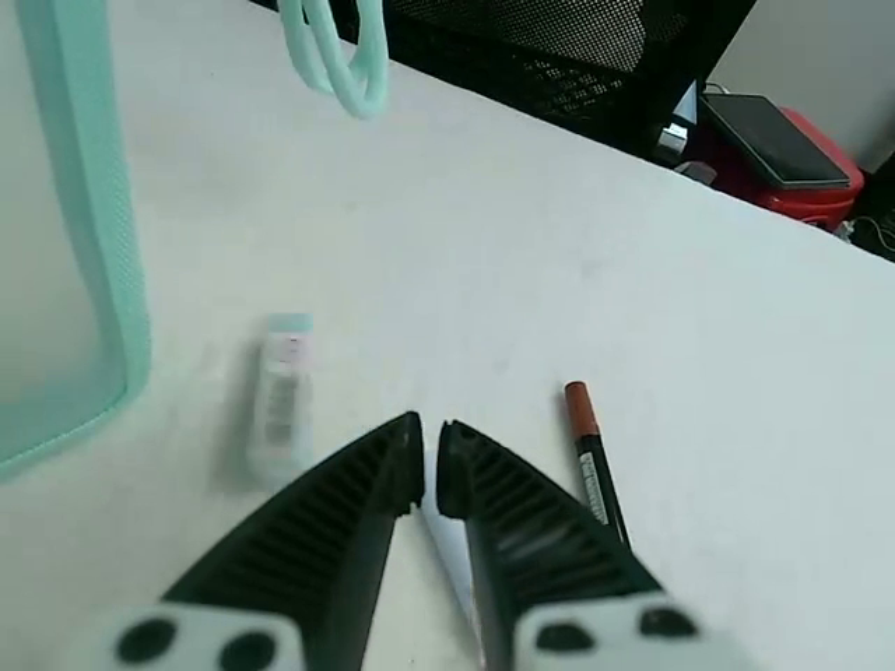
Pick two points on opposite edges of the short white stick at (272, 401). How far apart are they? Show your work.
Real size ≈ 1.9 cm
Edge pixels: (253, 402), (309, 401)
Size in pixels = √((309 - 253)² + (402 - 401)²) = 56 px
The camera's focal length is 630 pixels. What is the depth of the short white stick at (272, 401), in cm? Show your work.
Distance from the camera = focal length × real size / size in pixels = 630 × 1.9 / 56 = 21.4 cm
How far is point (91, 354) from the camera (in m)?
0.21
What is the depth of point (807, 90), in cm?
195.4
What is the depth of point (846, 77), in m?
1.90
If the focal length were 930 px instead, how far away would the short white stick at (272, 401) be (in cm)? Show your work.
Distance from the camera = focal length × real size / size in pixels = 930 × 1.9 / 56 = 31.6 cm
